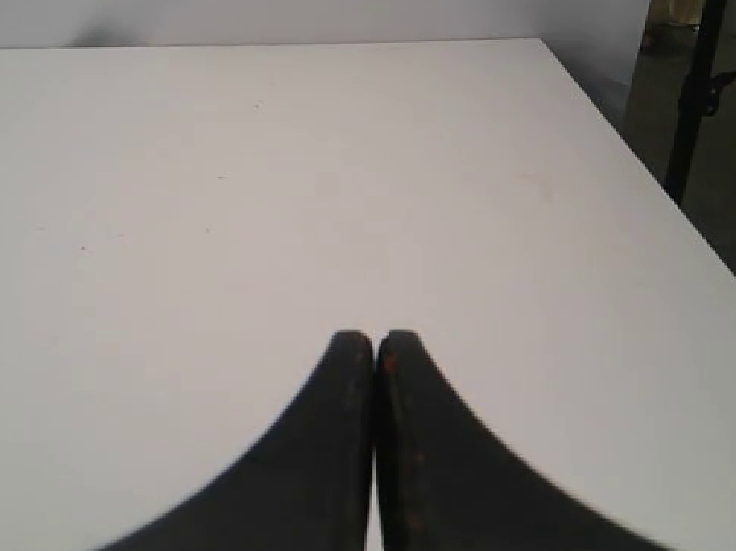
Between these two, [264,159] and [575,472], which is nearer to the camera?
[575,472]

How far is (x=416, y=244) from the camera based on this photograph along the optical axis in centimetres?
44.7

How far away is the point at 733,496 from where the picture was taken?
1.036ft

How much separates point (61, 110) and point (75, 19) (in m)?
0.13

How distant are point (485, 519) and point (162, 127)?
0.53m

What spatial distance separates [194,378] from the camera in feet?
1.17

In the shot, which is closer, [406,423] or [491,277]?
[406,423]

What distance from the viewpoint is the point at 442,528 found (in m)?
0.07

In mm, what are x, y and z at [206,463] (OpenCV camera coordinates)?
(-67, 78, 320)

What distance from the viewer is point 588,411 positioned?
1.143 ft

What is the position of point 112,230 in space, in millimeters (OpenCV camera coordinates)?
(-153, -27, 449)

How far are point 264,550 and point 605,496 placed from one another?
28.2 cm

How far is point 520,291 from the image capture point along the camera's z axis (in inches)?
16.31

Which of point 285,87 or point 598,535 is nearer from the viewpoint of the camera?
point 598,535

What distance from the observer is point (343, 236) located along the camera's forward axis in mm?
450

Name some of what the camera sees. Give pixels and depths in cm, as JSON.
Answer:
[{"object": "black stand", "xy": [707, 32], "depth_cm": 74.3}]

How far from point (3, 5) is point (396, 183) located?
0.40 metres

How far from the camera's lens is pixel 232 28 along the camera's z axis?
67.9 cm
